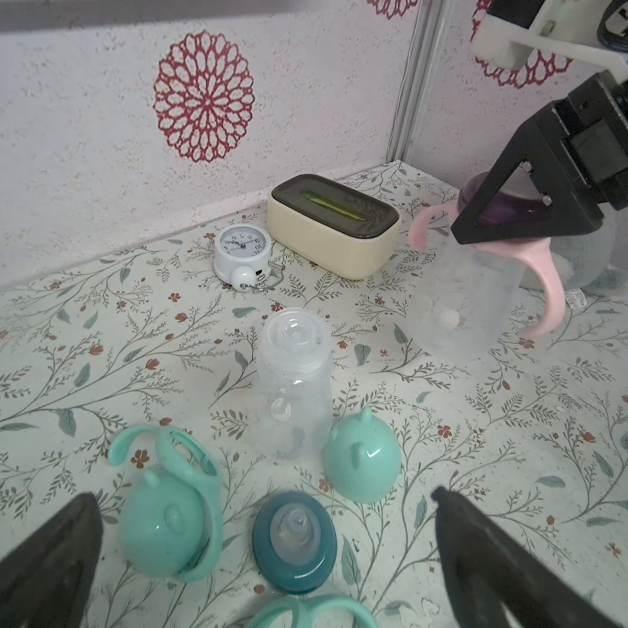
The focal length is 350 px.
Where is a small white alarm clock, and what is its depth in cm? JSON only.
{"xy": [244, 243], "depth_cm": 49.8}
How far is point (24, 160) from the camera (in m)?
0.451
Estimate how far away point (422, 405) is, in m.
0.374
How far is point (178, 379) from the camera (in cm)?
39.1
